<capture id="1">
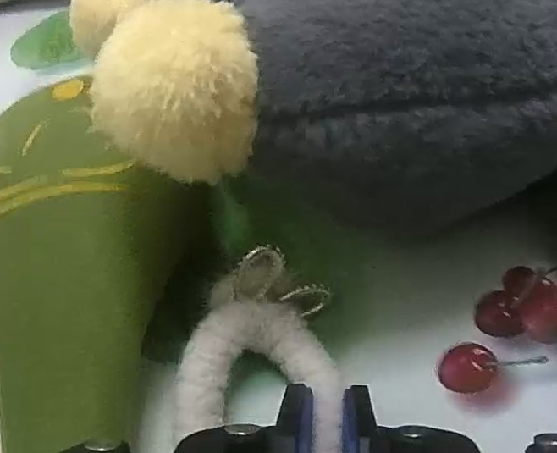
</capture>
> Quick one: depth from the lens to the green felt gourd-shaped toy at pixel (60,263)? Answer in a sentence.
The camera is 17.2 centimeters from the green felt gourd-shaped toy at pixel (60,263).
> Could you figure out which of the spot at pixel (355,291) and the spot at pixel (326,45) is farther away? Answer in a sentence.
The spot at pixel (355,291) is the farther one.
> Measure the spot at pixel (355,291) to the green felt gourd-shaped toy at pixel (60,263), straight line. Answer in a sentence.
They're about 9.5 centimeters apart.
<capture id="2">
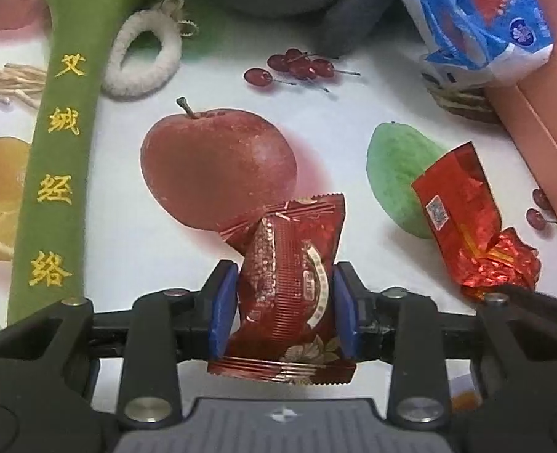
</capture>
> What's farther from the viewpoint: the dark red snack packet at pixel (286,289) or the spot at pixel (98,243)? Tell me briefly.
The spot at pixel (98,243), I'd say.
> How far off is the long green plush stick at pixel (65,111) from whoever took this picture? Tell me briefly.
Roughly 19.8 centimeters from the viewpoint.
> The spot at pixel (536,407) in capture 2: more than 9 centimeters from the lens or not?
no
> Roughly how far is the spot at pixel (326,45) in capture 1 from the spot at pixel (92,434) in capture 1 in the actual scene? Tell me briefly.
10.9 centimeters
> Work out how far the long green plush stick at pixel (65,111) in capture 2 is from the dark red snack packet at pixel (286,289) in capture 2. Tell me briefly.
Just about 13.7 centimeters.
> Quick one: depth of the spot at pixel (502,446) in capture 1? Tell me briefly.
Close to 16.0 centimeters.
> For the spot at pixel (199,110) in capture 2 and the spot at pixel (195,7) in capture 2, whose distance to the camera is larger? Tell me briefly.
the spot at pixel (195,7) in capture 2
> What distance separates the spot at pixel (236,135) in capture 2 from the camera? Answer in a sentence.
Its depth is about 25.8 centimeters.
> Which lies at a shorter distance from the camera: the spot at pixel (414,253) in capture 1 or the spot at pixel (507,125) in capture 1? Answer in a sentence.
Pretty sure it's the spot at pixel (507,125) in capture 1.
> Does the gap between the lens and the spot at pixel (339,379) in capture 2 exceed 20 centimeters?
no
